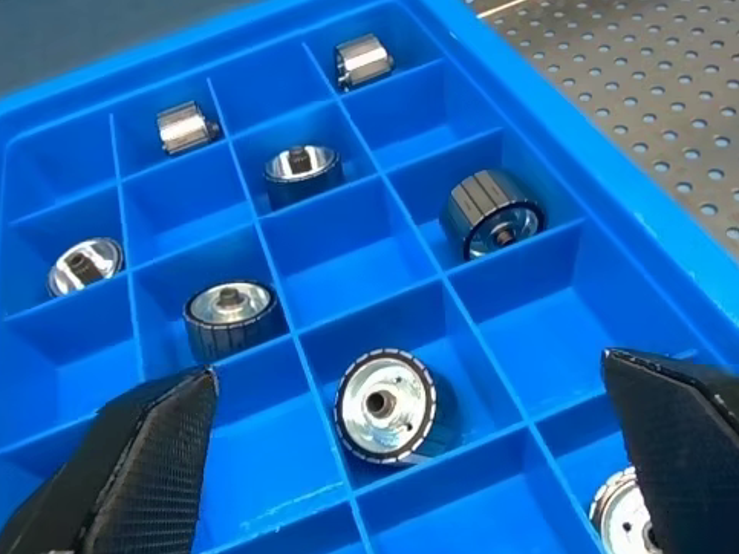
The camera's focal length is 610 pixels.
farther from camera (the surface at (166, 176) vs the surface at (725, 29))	the surface at (725, 29)
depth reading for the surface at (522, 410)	16.4cm
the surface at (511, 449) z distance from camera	16.9cm
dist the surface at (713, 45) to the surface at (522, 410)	26.1cm
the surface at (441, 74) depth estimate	27.4cm
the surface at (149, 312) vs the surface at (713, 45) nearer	the surface at (149, 312)
